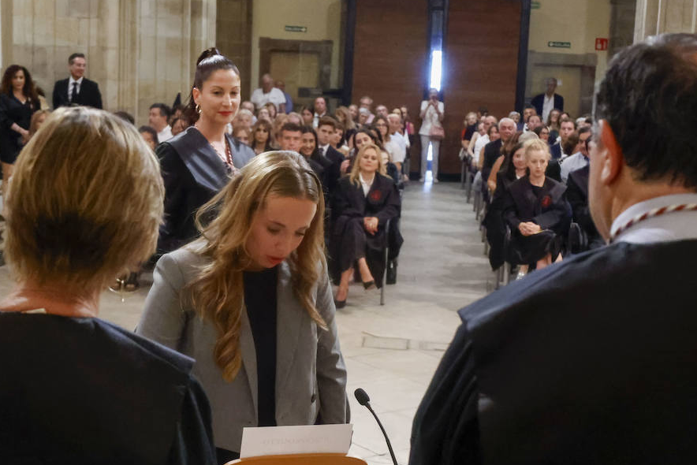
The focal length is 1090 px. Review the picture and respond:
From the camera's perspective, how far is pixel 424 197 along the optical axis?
18398 mm

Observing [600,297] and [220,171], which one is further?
[220,171]

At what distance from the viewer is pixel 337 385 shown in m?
2.91

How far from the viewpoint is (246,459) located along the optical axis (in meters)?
2.03

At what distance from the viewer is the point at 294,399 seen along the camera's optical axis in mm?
2759

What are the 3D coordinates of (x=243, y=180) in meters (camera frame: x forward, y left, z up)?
(2.71, 0.26, 0.13)

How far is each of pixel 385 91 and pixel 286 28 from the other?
2517 millimetres

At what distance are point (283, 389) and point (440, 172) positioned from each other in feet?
66.9

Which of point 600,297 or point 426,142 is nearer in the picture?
point 600,297

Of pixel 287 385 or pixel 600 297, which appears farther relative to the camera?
pixel 287 385

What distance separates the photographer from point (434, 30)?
908 inches

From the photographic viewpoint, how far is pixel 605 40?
76.4 feet

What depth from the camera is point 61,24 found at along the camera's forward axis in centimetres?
1180

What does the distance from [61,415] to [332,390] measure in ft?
5.33

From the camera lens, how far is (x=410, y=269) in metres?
10.8

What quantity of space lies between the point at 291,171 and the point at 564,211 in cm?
621

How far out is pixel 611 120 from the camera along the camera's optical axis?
4.54 ft

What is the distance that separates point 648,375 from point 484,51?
73.2 ft

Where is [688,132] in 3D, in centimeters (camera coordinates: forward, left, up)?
(133, -41, 12)

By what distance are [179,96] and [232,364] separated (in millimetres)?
12154

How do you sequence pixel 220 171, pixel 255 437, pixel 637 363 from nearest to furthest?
pixel 637 363, pixel 255 437, pixel 220 171

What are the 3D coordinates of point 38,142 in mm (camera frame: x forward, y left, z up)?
(1405, 403, 117)

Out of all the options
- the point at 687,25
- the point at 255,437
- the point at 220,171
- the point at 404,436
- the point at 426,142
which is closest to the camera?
the point at 255,437
